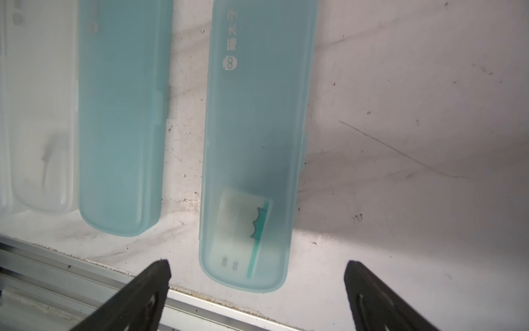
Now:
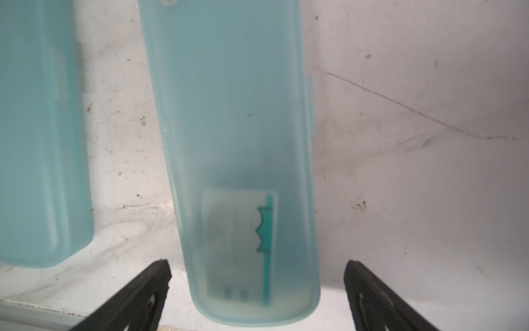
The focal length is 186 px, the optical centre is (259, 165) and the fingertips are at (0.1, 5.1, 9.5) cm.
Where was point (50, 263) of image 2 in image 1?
[133, 234]
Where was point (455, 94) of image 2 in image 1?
[430, 144]
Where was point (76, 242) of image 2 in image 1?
[151, 221]
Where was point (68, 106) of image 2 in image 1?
[159, 128]
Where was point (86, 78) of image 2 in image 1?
[171, 109]
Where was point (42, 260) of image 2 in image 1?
[128, 231]
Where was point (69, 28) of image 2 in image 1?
[166, 77]
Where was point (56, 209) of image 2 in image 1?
[143, 196]
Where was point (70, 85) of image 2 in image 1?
[162, 114]
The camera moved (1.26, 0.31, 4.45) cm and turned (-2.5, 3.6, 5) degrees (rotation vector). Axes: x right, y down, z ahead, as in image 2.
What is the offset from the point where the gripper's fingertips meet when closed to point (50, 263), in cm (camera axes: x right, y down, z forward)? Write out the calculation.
In image 1: (133, 234)
Lens distortion: small
With the camera's turn undone = (133, 234) rotated by (2.5, -3.6, -5) degrees = (124, 239)
Parallax in x = 124 − 50 = 74 px
Pixels from centre = 124 − 259 = -135 px
Depth = (focal length × move right − pixels from centre × move ahead) ÷ parallax = (186 × 1.26 − (-135) × 4.45) ÷ 74 = (234.36 − (-600.75)) ÷ 74 = 835.11 ÷ 74 = 11.3 cm
Right of the camera ≈ -12.7 cm
Down from the camera ≈ 5.6 cm
Offset = (right, down, depth) − fingertips = (-12.7, 5.6, 11.3) − (0.1, 5.1, 9.5) = (-12.8, 0.5, 1.8) cm
Would closing now pinch that exact spot? no
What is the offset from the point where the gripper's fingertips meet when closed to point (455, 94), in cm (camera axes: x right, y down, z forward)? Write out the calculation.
In image 1: (430, 144)
Lens distortion: small
With the camera's turn undone = (430, 144) rotated by (2.5, -3.6, -5) degrees = (408, 123)
Parallax in x = 408 − 455 = -47 px
Pixels from centre = 408 − 259 = 149 px
Depth = (focal length × move right − pixels from centre × move ahead) ÷ parallax = (186 × 1.26 − 149 × 4.45) ÷ (-47) = (234.36 − 663.05) ÷ (-47) = -428.69 ÷ (-47) = 9.1 cm
Right of the camera ≈ 9.7 cm
Down from the camera ≈ -3.3 cm
Offset = (right, down, depth) − fingertips = (9.7, -3.3, 9.1) − (0.1, 5.1, 9.5) = (9.6, -8.4, -0.4) cm
Would closing now pinch that exact spot? no
